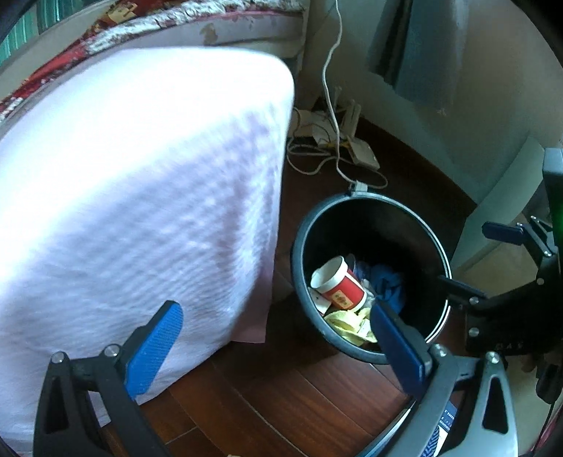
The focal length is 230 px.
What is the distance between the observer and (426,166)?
0.704 m

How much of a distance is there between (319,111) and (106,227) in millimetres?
1027

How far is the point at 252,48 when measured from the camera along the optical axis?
610 mm

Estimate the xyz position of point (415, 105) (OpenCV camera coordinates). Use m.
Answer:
(0.482, -0.445, 0.612)

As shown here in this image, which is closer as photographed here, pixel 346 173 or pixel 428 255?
pixel 428 255

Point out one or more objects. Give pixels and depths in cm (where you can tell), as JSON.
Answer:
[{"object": "pale pink cloth", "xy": [133, 193], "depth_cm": 7.9}, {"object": "yellow cloth", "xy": [348, 324], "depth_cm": 29.5}, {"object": "floral quilt", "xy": [197, 8]}]

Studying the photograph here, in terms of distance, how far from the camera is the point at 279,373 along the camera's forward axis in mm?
380

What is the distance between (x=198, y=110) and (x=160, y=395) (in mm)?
507

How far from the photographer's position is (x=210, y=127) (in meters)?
0.090

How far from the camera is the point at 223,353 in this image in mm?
393

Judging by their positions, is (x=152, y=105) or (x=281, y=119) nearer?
(x=152, y=105)

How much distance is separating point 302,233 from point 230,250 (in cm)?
13.1

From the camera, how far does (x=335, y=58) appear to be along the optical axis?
71.0 centimetres

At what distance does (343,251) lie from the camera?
0.411 m

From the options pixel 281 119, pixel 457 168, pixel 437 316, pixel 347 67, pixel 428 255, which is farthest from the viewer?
pixel 347 67

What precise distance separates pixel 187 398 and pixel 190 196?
17.51 inches

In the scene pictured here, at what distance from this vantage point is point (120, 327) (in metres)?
0.118

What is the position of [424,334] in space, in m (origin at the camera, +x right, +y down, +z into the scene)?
(0.186, 0.133, 0.223)
